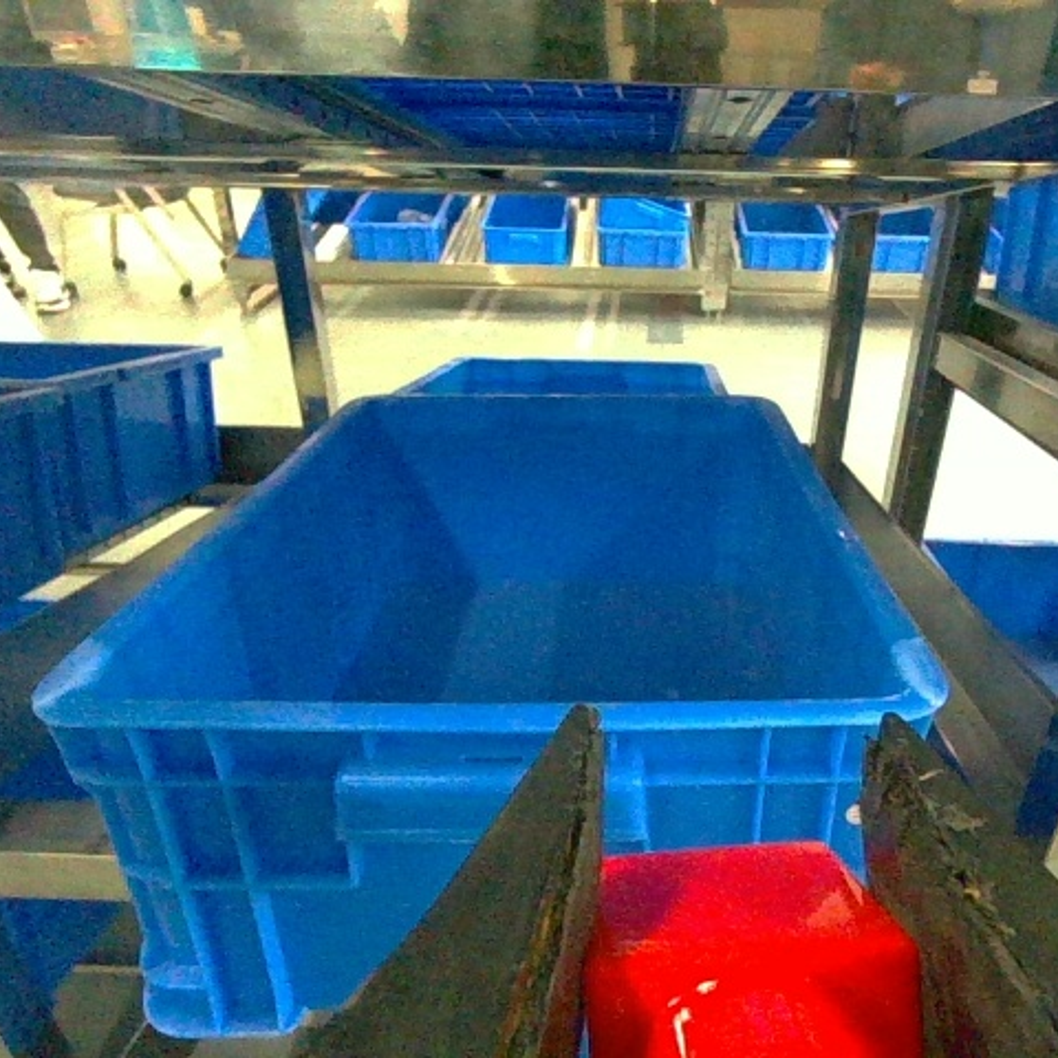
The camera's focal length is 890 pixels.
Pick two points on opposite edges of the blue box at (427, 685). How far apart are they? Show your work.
True size ≈ 32.8 cm
Opposite edges: (80, 784), (869, 561)
Apparent size = √((869 - 80)² + (784 - 561)²) = 820 px
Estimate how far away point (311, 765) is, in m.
0.304
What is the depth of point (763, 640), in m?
0.635
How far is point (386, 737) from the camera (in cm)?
29.8
